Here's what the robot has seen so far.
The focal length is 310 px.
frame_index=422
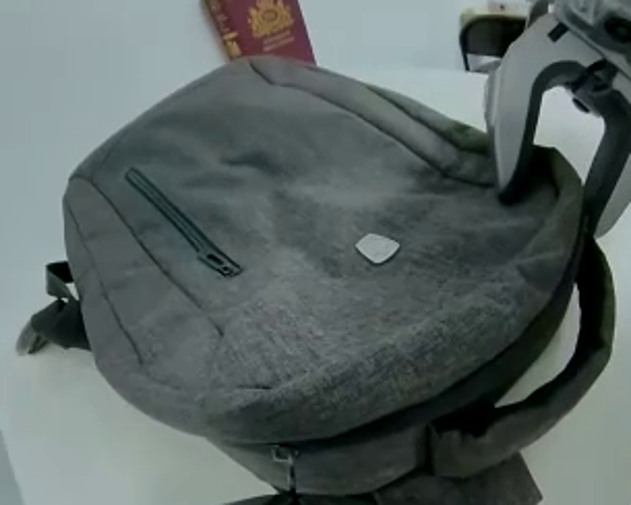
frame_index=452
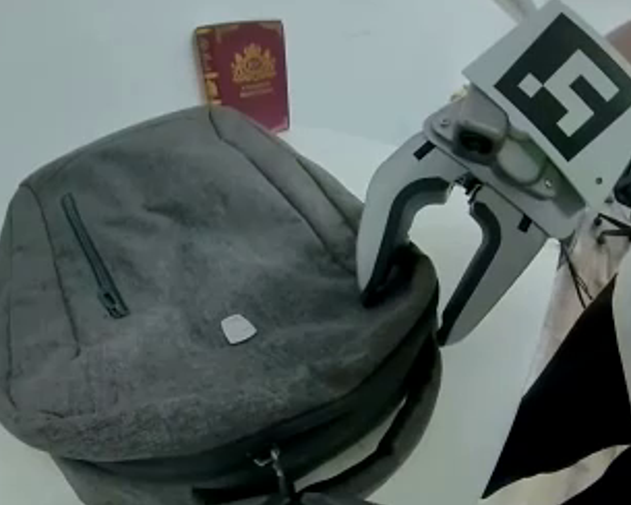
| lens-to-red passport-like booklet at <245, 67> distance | 553 millimeters |
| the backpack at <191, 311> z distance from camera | 201 millimeters |
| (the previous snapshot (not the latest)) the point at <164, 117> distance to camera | 303 millimeters |
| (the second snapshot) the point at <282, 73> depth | 612 millimeters |
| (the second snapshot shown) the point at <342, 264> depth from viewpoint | 248 millimeters |
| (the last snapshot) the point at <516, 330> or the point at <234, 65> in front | the point at <516, 330> |
